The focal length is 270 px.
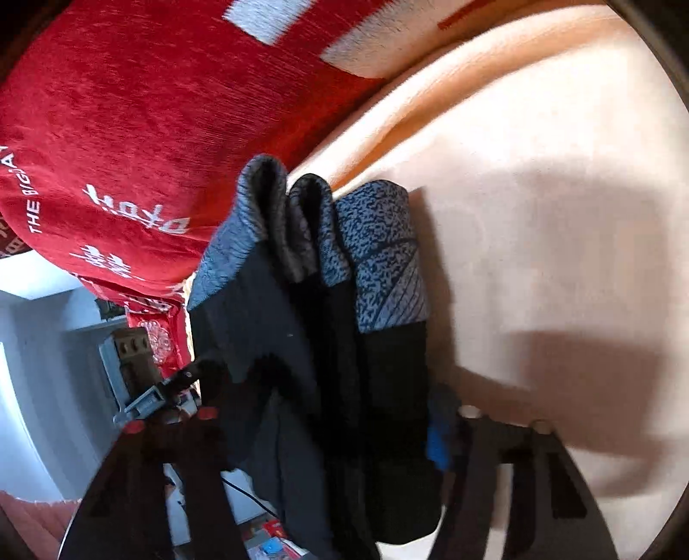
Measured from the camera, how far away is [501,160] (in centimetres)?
7.3

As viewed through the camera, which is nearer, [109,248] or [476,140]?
[476,140]

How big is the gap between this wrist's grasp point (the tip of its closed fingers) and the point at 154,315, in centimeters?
177.4

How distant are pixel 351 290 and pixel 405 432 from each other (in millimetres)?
58

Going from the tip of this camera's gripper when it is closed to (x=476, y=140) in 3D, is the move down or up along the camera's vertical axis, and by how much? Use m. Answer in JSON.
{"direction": "up", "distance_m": 0.094}

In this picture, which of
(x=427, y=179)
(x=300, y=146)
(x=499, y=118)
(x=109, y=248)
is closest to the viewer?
(x=499, y=118)

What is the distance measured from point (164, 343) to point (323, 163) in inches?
70.52

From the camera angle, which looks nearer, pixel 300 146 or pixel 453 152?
pixel 453 152

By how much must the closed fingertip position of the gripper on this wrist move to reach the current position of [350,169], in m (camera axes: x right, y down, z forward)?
(0.007, -0.103, 0.003)

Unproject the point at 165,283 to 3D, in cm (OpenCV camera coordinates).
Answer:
(-41.4, -2.2, 55.2)

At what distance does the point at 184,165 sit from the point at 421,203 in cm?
15.7

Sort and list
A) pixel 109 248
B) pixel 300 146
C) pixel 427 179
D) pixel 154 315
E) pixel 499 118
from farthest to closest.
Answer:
1. pixel 154 315
2. pixel 109 248
3. pixel 300 146
4. pixel 427 179
5. pixel 499 118

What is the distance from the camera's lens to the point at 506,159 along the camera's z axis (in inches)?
2.82

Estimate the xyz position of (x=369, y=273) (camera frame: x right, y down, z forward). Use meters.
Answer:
(0.011, -0.006, 0.086)

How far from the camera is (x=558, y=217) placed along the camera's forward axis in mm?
61

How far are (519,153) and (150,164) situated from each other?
211mm

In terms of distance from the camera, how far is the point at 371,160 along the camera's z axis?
120mm

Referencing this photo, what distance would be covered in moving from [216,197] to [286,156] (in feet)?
0.266

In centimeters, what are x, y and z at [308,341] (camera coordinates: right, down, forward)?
(-0.9, 1.7, 9.1)

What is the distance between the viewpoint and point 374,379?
0.090 meters

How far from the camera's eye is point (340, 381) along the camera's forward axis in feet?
0.299

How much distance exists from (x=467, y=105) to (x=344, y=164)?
0.072m

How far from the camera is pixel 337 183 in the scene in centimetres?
14.4

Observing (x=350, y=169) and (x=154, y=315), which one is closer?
(x=350, y=169)

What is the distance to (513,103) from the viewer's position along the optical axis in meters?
0.061

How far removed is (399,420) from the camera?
0.294 feet

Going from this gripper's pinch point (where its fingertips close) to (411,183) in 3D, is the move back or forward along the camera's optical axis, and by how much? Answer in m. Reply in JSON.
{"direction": "back", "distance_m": 0.024}
